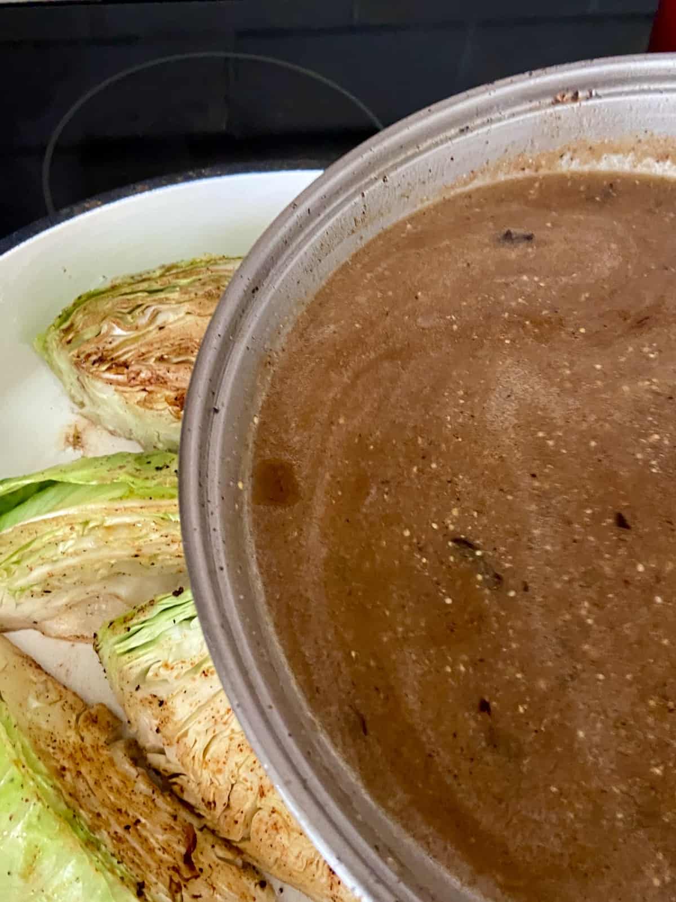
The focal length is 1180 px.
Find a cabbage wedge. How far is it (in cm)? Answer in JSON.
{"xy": [136, 346], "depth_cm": 47.6}
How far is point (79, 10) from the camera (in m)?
0.512
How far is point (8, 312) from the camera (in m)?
0.469
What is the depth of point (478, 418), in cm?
37.5
